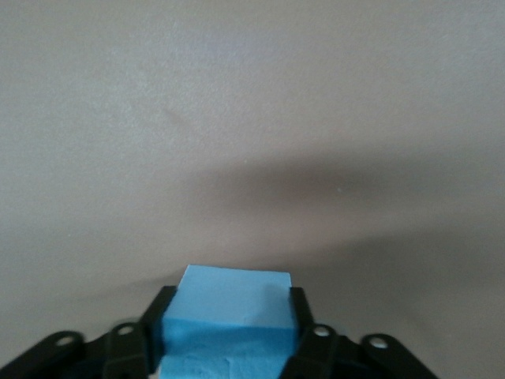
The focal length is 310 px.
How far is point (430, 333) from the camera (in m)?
0.189
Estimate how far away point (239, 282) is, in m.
0.164
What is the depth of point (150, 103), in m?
0.171
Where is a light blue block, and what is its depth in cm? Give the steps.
Location: (230, 327)
Edges: (163, 321), (295, 328)
Apparent size = √((295 - 163)² + (328 - 321)²) = 132 px
True size ≈ 5.5 cm
Depth = focal length × true size / apparent size = 310 × 5.5 / 132 = 12.9 cm
